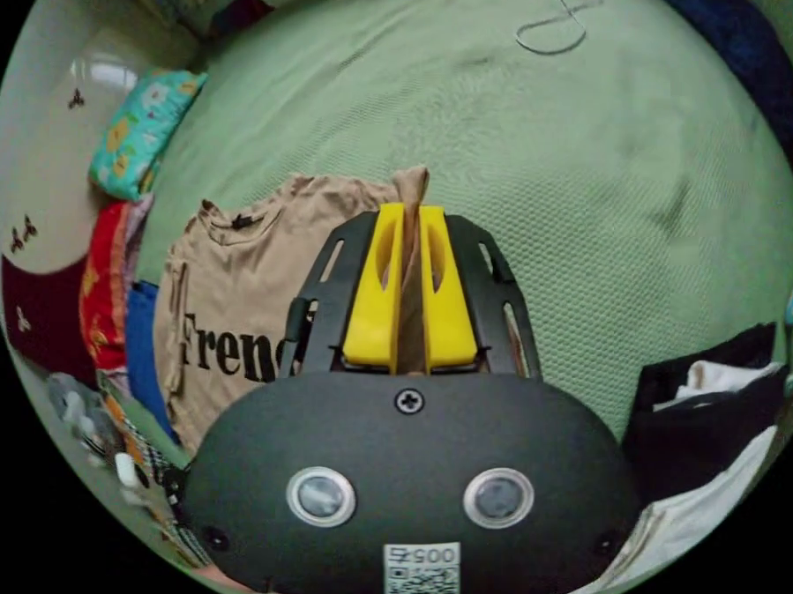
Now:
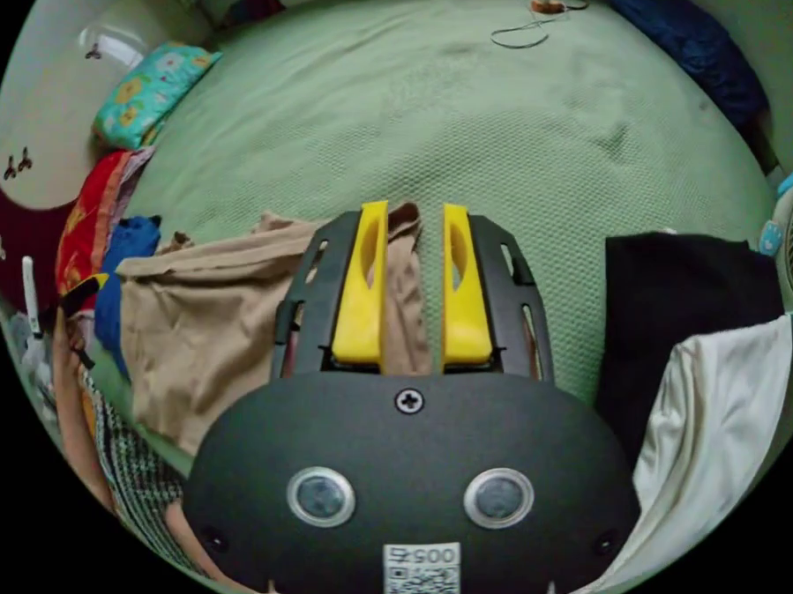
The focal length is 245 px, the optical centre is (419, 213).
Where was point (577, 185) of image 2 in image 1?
[625, 284]
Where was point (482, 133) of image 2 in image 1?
[517, 213]
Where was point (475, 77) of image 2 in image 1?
[504, 108]
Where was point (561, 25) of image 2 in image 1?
[596, 12]
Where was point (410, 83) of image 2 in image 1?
[421, 120]
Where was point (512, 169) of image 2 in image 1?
[553, 268]
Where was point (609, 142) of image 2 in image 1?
[665, 208]
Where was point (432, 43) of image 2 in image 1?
[444, 50]
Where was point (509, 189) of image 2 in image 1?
[548, 298]
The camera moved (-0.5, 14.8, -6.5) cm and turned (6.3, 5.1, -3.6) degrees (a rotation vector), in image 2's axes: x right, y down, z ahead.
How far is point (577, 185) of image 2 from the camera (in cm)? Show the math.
Same point in image 1: (625, 284)
Lens distortion: too large to triangulate
Depth ≈ 27.6 cm
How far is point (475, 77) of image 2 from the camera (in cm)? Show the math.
Same point in image 1: (504, 108)
Lens distortion: too large to triangulate
Depth ≈ 42.0 cm
